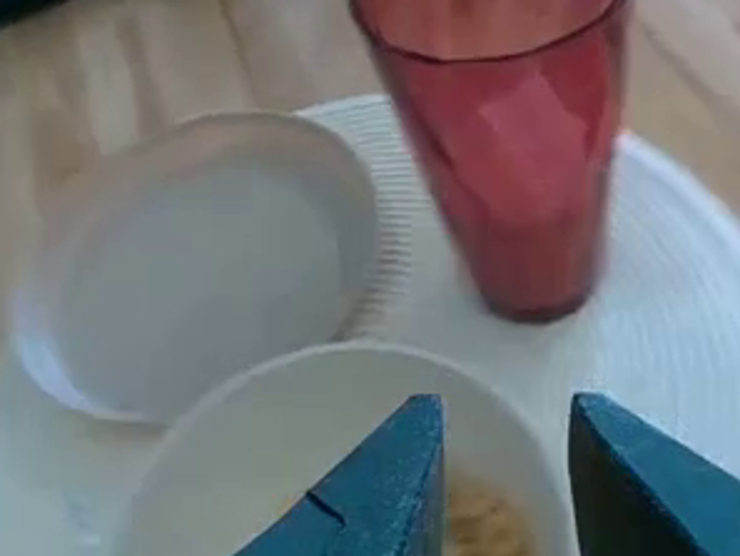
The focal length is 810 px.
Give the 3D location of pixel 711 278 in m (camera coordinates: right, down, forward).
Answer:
(0.150, 0.000, 0.340)

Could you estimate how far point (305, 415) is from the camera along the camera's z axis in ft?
0.955

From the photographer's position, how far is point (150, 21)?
1.858ft

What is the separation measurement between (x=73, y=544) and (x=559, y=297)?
0.743 ft

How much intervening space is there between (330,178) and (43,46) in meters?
0.271

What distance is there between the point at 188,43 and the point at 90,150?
100mm

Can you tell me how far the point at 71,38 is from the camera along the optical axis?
22.69 inches

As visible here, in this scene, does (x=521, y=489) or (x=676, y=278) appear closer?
(x=521, y=489)

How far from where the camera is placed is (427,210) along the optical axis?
0.403 metres

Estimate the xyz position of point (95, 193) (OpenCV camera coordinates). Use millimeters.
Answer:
(-148, -46, 458)

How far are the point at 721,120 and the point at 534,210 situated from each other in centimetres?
17.1

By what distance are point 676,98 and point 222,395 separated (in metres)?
0.280

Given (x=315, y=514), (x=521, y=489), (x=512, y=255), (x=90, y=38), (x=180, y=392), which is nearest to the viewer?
(x=315, y=514)

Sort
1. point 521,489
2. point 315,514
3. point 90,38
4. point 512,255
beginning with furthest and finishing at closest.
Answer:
1. point 90,38
2. point 512,255
3. point 521,489
4. point 315,514

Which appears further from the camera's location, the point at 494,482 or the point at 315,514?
the point at 494,482

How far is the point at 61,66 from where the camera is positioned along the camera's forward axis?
0.559m

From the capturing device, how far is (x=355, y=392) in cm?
28.7

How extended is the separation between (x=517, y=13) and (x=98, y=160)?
0.944ft

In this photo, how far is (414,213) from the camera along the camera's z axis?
404mm

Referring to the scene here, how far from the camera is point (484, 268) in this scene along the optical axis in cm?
32.5

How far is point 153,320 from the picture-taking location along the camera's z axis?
1.327ft

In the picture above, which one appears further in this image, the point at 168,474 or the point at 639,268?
the point at 639,268

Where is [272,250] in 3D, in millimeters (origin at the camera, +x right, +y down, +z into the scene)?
(-47, -13, 412)
